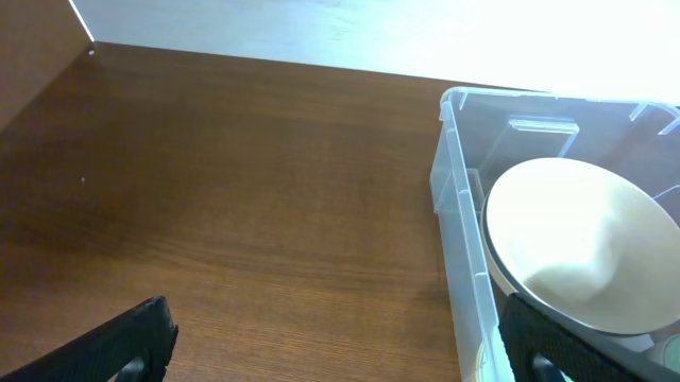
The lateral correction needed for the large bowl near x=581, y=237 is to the right.
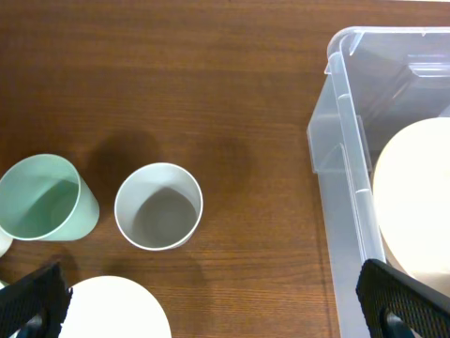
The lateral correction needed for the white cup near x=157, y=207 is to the left.
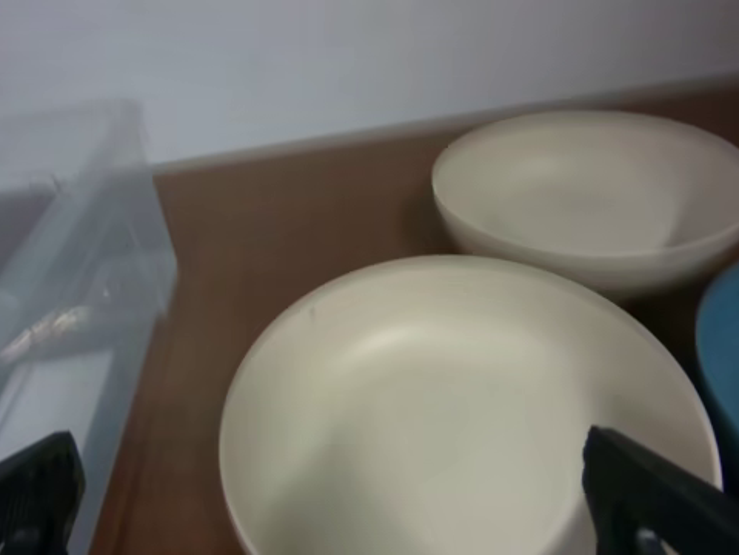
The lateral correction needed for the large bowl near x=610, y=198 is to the right.
